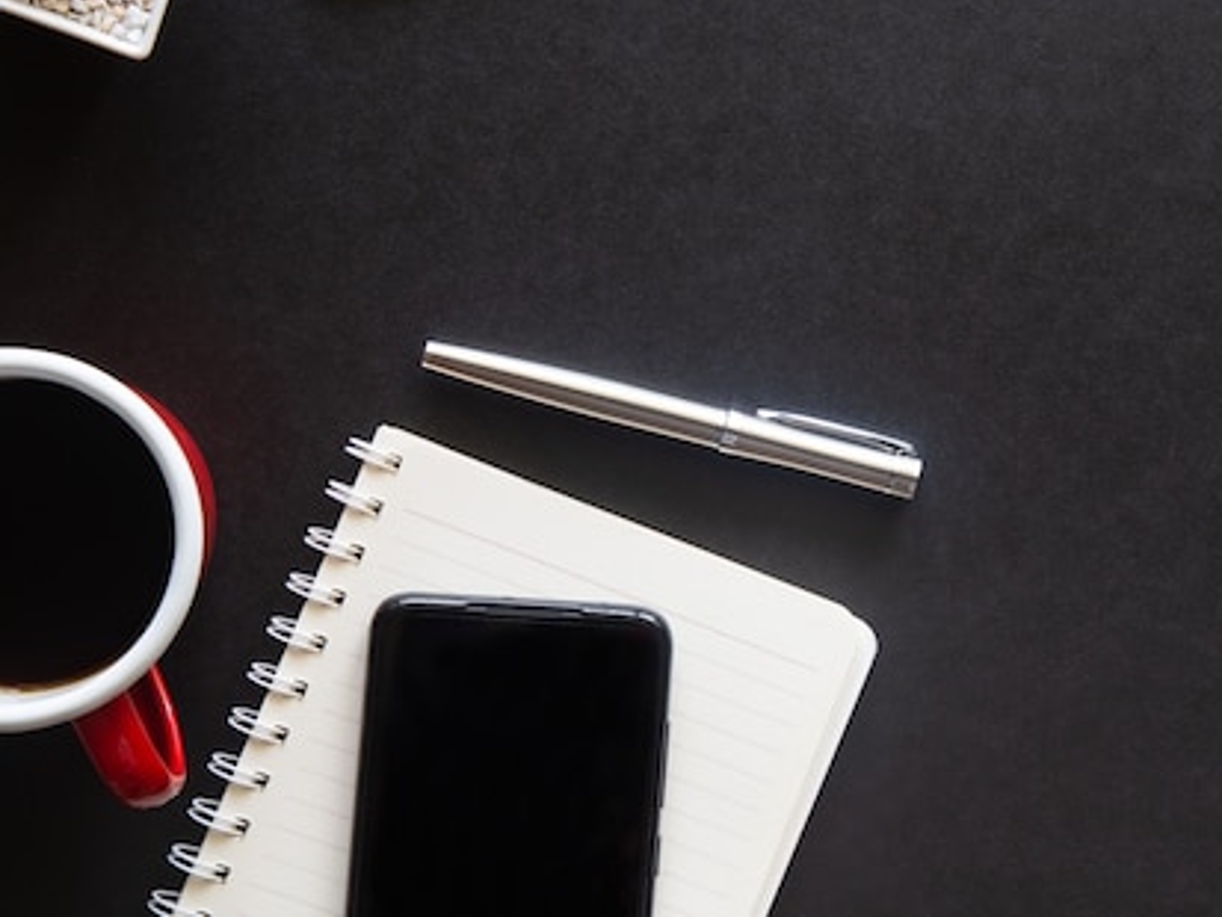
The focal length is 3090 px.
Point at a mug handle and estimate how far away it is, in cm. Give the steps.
Position in the image: (137, 743)
Edges: (128, 690), (149, 809)
Apparent size = √((149 - 128)² + (809 - 690)²) = 121 px
True size ≈ 3.1 cm
Distance = focal length × true size / apparent size = 3090 × 3.1 / 121 = 79.2 cm
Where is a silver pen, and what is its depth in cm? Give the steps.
Position in the image: (696, 418)
Edges: (424, 353), (915, 471)
Apparent size = √((915 - 424)² + (471 - 353)²) = 505 px
True size ≈ 13.8 cm
Distance = focal length × true size / apparent size = 3090 × 13.8 / 505 = 84.4 cm
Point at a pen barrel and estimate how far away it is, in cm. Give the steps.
Position in the image: (821, 454)
Edges: (723, 430), (918, 480)
Apparent size = √((918 - 723)² + (480 - 430)²) = 201 px
True size ≈ 5.5 cm
Distance = focal length × true size / apparent size = 3090 × 5.5 / 201 = 84.6 cm
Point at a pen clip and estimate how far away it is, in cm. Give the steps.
Position in the image: (838, 433)
Edges: (755, 412), (915, 451)
Apparent size = √((915 - 755)² + (451 - 412)²) = 165 px
True size ≈ 4.5 cm
Distance = focal length × true size / apparent size = 3090 × 4.5 / 165 = 84.3 cm
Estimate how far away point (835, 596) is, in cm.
85.3
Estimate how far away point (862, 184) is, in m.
0.855
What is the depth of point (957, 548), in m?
0.858
